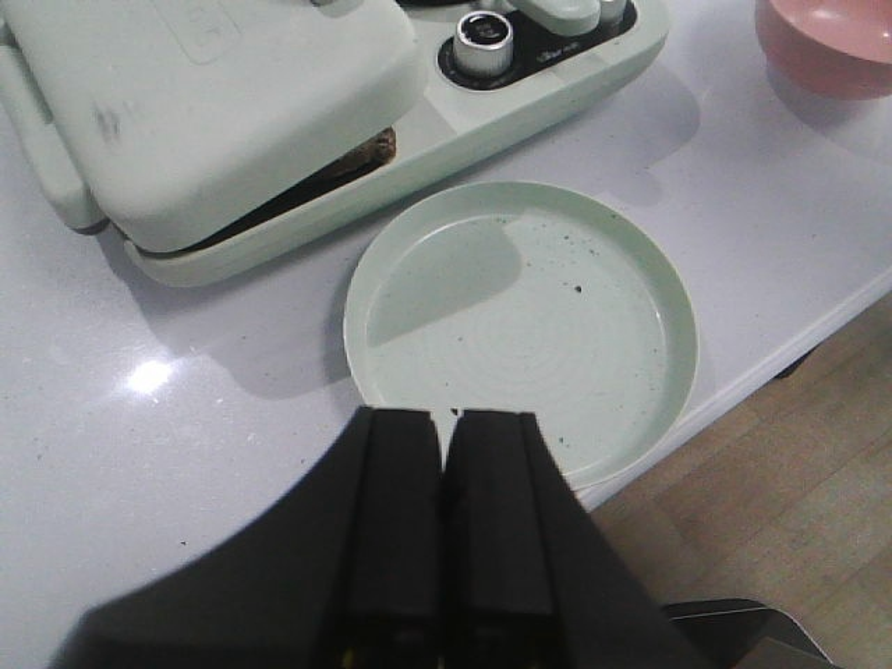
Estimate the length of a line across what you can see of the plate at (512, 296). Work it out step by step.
Actual size ≈ 18.4 cm
Edge pixels: (357, 266), (691, 380)
Size in the image = √((691 - 357)² + (380 - 266)²) = 353 px
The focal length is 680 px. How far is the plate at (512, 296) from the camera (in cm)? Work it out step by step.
Distance from the camera = focal length · actual size / size in the image = 680 · 18.4 / 353 = 35.4 cm
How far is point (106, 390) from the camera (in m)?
0.353
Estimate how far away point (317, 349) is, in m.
0.368
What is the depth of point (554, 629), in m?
0.071
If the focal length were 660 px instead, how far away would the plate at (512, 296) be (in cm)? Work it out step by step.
Distance from the camera = focal length · actual size / size in the image = 660 · 18.4 / 353 = 34.4 cm
